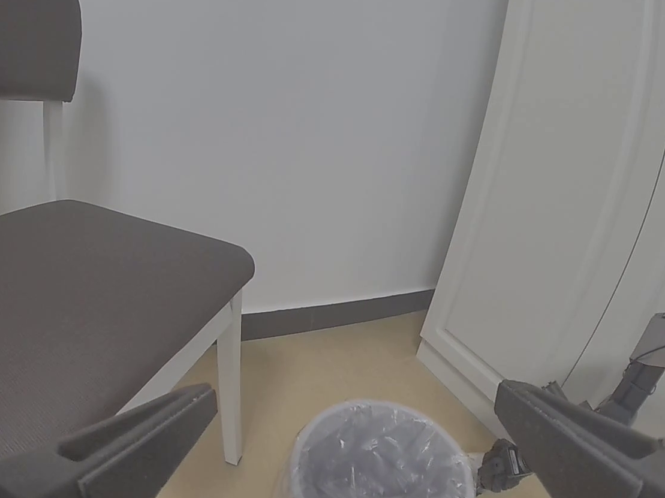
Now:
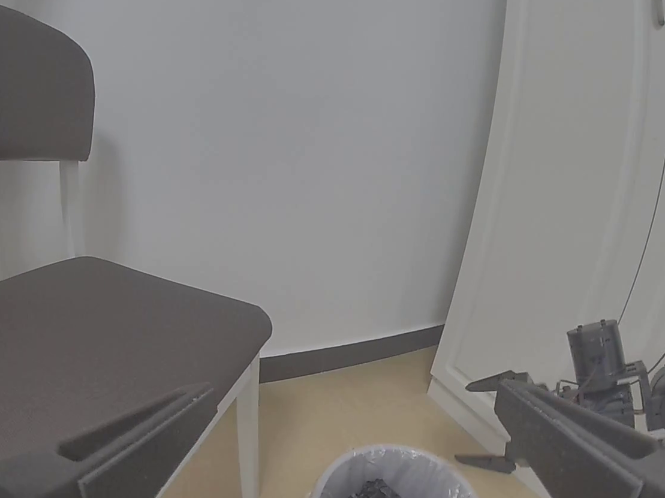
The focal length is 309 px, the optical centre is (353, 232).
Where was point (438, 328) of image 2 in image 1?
[429, 292]
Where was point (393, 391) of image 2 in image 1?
[381, 352]
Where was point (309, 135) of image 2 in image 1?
[304, 83]
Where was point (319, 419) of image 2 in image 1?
[306, 377]
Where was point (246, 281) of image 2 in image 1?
[234, 233]
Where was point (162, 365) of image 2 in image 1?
[132, 298]
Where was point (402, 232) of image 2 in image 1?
[396, 190]
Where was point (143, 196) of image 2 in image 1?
[129, 141]
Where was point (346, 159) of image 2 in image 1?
[341, 110]
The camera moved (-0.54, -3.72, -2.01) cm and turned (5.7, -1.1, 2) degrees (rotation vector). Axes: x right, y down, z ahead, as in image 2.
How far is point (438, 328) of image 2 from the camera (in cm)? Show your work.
Match in image 1: (429, 292)
Lens distortion: small
With the camera's turn undone = (429, 292) rotated by (-5.7, 1.1, -2) degrees = (440, 322)
Disparity in y = 322 - 328 = -6 px, too small to triangulate
Estimated depth ~ 112.4 cm
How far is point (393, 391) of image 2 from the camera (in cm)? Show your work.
Match in image 1: (381, 352)
Lens distortion: too large to triangulate
Estimated depth ~ 87.3 cm
